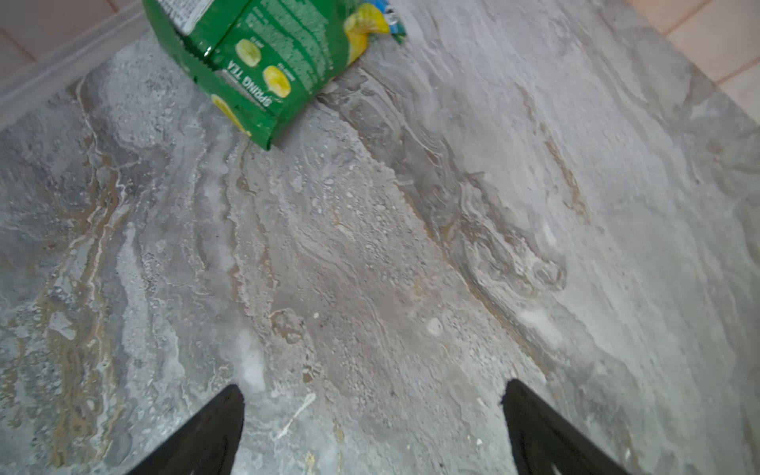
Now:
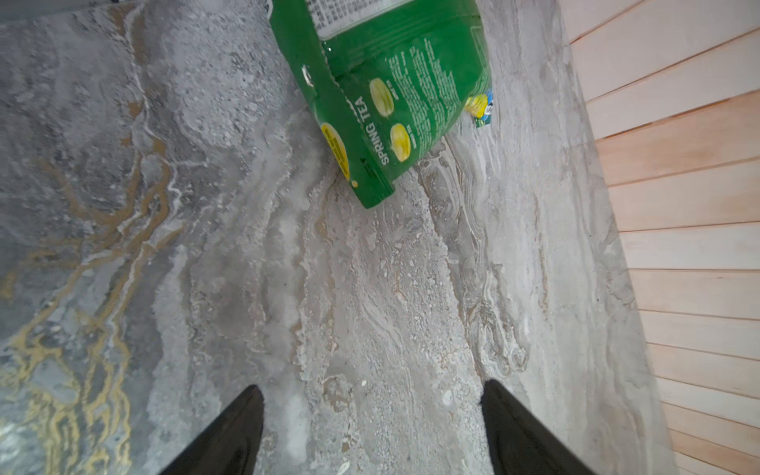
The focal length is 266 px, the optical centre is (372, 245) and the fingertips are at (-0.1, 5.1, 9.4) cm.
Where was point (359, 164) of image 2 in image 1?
[237, 112]
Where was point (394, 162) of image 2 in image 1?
[276, 100]
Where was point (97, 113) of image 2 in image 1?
[66, 151]
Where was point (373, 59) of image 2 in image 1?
[232, 27]
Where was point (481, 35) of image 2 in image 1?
out of view
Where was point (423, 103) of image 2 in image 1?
[287, 38]
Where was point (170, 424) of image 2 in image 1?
[140, 355]
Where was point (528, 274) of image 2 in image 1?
[534, 173]
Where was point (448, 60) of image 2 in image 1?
out of view
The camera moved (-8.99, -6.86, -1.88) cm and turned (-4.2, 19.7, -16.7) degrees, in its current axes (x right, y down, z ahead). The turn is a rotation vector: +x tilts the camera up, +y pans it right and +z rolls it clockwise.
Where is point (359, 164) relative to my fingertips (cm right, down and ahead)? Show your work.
Match in image 1: (237, 112)
Lens distortion: small
Without the rotation = (237, 112) rotated by (4.2, -19.7, 16.7) degrees = (149, -14)
Disparity in x = 149 - 359 = -210 px
Pixels from centre = 149 - 372 = -223 px
Depth = (focal length * move right - pixels from centre * move ahead) / disparity = (266 * (-8.99) - (-223) * (-1.88)) / (-210) = (-2391.34 - 419.24) / (-210) = -2810.58 / (-210) = 13.4 cm
Right of the camera ≈ -0.7 cm
Down from the camera ≈ -3.8 cm
Offset = (right, down, depth) - fingertips = (-0.7, -3.8, 13.4) - (-0.1, 5.1, 9.4) = (-0.6, -8.9, 4.0) cm
Would closing now pinch that exact spot? no
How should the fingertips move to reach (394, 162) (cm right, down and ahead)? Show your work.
Match in image 1: (276, 100)
Lens distortion: small
Without the rotation = (276, 100) rotated by (4.2, -19.7, 16.7) degrees = (211, 1)
Disparity in x = 211 - 394 = -183 px
Pixels from centre = 211 - 372 = -161 px
Depth = (focal length * move right - pixels from centre * move ahead) / disparity = (266 * (-8.99) - (-161) * (-1.88)) / (-183) = (-2391.34 - 302.68) / (-183) = -2694.02 / (-183) = 14.7 cm
Right of the camera ≈ 1.2 cm
Down from the camera ≈ -4.3 cm
Offset = (right, down, depth) - fingertips = (1.2, -4.3, 14.7) - (-0.1, 5.1, 9.4) = (1.3, -9.4, 5.3) cm
Would closing now pinch that exact spot? no
